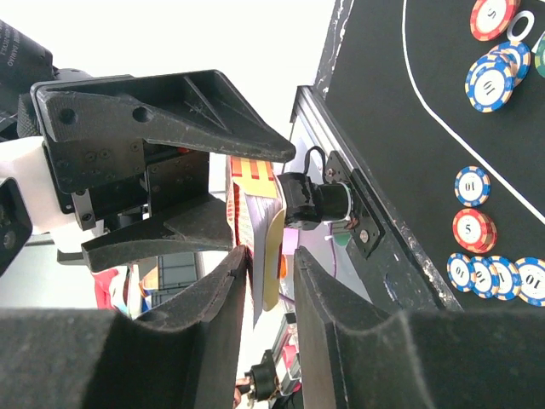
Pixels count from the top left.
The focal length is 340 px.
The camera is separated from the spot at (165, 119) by 17.0 centimeters.
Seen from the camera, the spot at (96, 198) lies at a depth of 20.6 centimeters.
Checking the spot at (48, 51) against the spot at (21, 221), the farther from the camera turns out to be the spot at (48, 51).
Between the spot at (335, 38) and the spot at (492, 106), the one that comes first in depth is the spot at (492, 106).
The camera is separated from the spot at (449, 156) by 35.5 centimeters.
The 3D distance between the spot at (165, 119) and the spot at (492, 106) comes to 26.6 centimeters.
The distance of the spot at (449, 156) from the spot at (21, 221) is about 37.7 centimeters.
